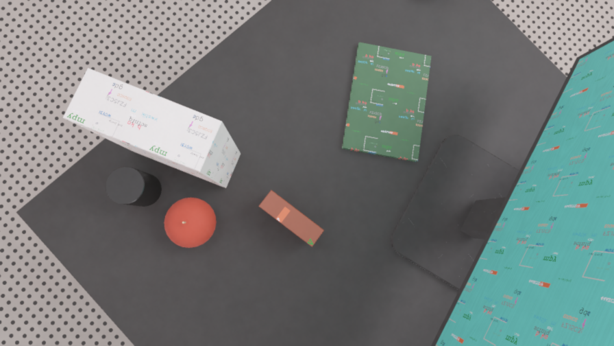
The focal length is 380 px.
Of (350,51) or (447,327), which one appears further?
(350,51)

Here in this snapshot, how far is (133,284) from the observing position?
569mm

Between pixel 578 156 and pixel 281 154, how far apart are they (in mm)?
389

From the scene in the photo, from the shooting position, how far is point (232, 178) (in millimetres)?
600

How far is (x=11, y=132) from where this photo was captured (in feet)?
4.429

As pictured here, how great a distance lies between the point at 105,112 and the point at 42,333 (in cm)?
125.4

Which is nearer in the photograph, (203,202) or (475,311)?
(475,311)

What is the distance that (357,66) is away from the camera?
627 millimetres

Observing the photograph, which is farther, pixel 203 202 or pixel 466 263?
pixel 466 263

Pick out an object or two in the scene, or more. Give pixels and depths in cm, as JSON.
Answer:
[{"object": "book", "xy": [387, 102], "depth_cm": 62.3}, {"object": "box", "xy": [291, 218], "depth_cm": 52.9}]

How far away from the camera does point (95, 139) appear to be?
1.367 metres

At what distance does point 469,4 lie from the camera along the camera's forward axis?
66.6cm

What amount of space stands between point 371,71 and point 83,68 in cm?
122.1

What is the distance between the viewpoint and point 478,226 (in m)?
0.555

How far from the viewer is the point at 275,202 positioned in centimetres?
53.0

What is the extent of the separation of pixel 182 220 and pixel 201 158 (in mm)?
154

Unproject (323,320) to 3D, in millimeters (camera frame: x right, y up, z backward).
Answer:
(25, -225, -582)

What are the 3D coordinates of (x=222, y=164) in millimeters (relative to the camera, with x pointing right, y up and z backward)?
(-111, 11, -499)
